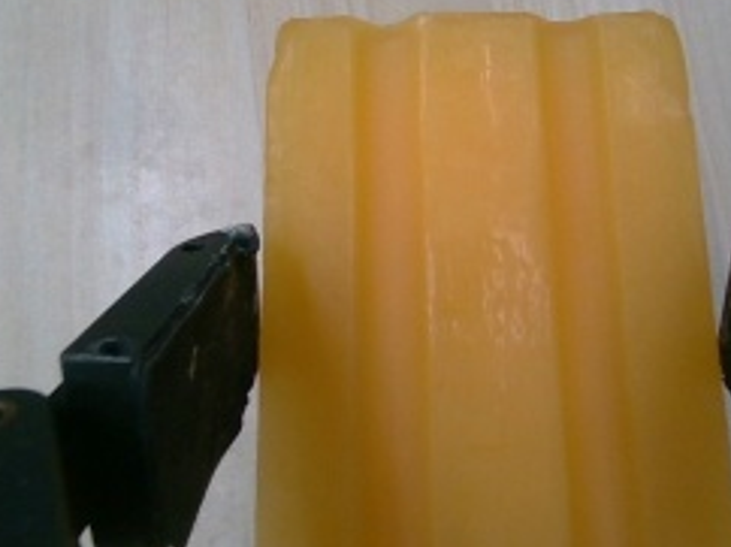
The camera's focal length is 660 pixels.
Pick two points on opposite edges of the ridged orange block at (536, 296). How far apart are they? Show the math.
Actual size ≈ 6.0 cm
Endpoints: (261, 296), (711, 296)
Apparent size = 711 - 261 = 450 px
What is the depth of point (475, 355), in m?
0.10
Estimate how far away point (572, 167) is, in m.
0.11
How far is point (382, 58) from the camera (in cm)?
11.1
